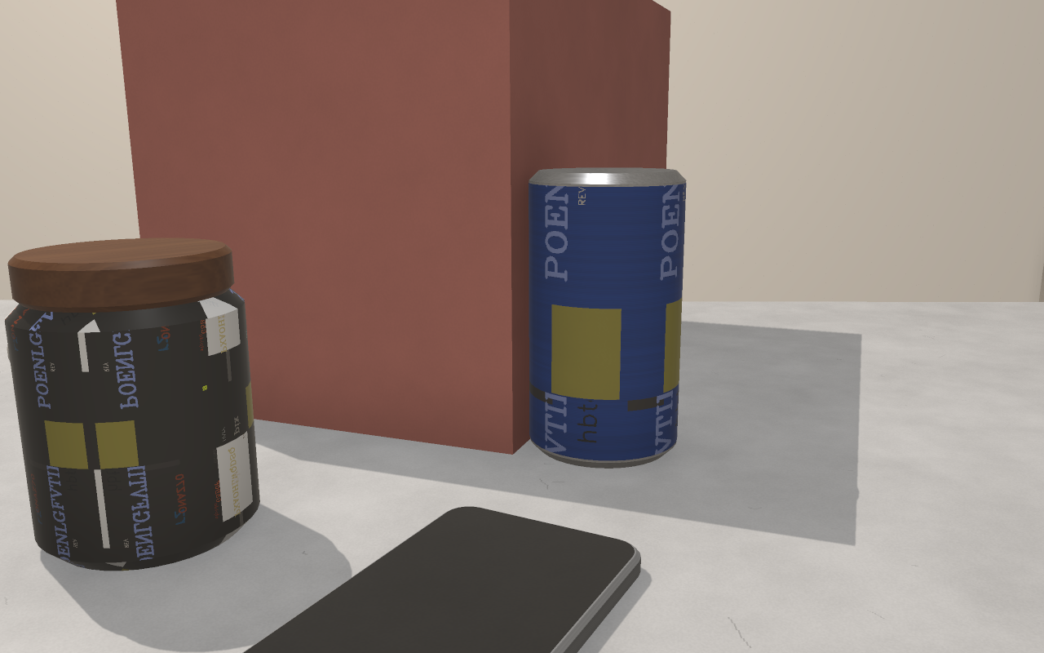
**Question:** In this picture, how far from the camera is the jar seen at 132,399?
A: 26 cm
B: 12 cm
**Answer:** A

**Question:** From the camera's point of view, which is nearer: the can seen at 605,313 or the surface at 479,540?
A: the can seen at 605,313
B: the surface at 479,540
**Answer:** B

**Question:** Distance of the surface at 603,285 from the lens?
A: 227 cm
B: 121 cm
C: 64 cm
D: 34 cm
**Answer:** D

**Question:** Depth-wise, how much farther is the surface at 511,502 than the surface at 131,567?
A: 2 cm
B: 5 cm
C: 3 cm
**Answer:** B

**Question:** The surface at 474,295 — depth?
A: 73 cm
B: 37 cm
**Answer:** B

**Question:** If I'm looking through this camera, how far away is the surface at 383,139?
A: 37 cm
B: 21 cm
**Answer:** A

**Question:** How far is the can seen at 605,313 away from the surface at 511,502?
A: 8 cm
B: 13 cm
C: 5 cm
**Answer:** A

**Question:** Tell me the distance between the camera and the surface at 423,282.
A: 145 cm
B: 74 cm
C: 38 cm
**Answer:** C

